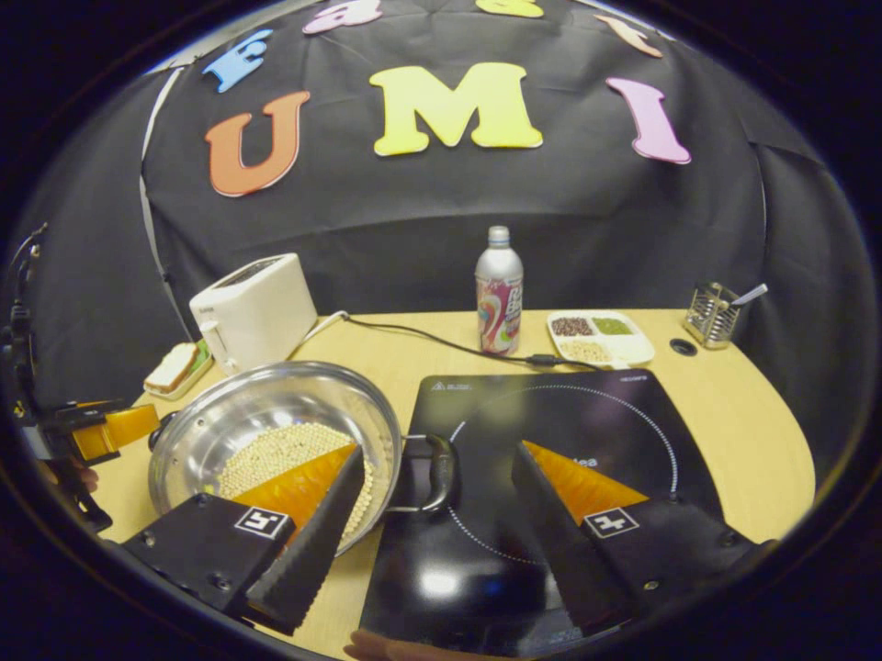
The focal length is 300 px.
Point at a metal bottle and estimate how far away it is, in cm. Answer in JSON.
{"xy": [500, 292], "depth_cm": 38.0}
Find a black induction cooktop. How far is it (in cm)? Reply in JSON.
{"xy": [627, 412], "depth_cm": 24.3}
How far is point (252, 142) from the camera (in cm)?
45.8
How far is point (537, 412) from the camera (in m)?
0.267
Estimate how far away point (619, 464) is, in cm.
19.3
